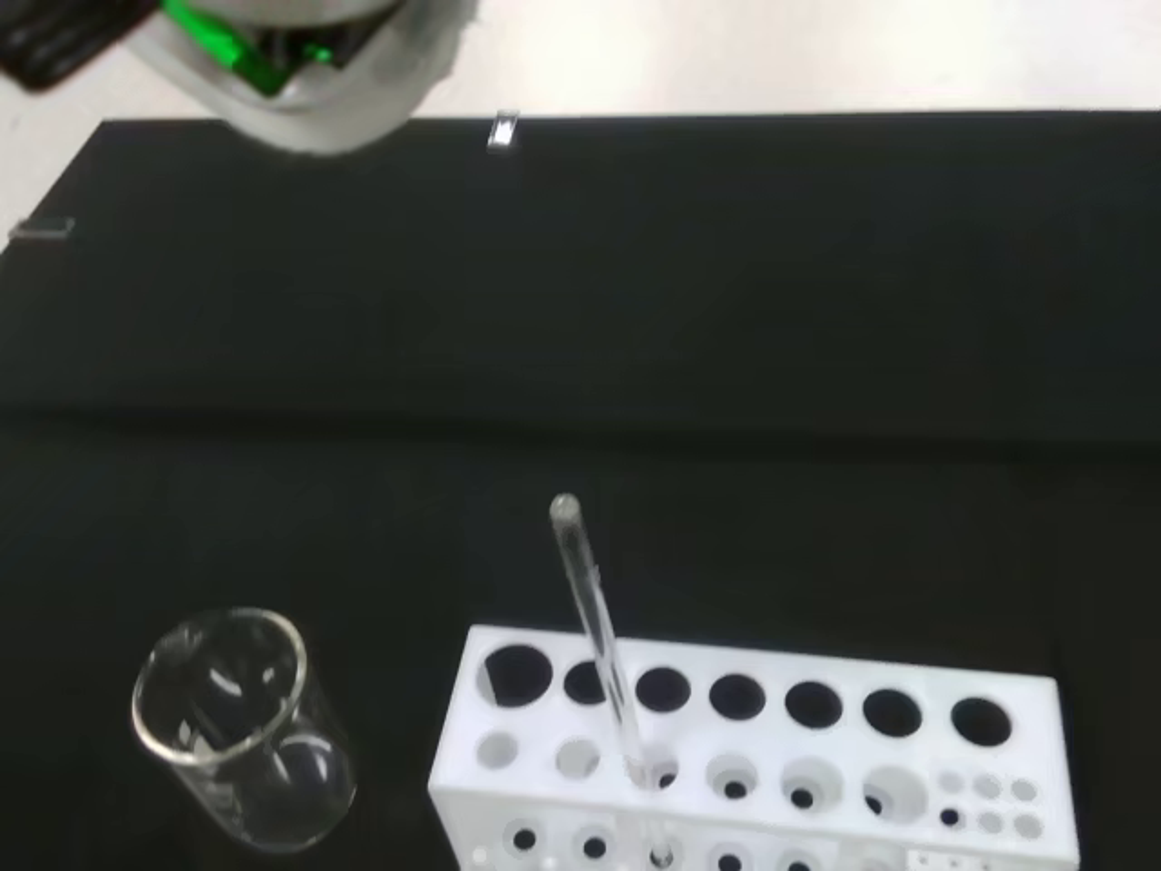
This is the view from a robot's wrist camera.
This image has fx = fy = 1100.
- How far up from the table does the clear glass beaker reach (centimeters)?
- In this pose, the height of the clear glass beaker is 9.7 centimetres.
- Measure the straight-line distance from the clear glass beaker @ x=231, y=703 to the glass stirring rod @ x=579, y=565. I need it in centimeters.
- The 3D distance between the clear glass beaker @ x=231, y=703 and the glass stirring rod @ x=579, y=565 comes to 24.5 centimetres.
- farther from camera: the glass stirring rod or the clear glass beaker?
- Between the glass stirring rod and the clear glass beaker, the more distant from the lens is the clear glass beaker.
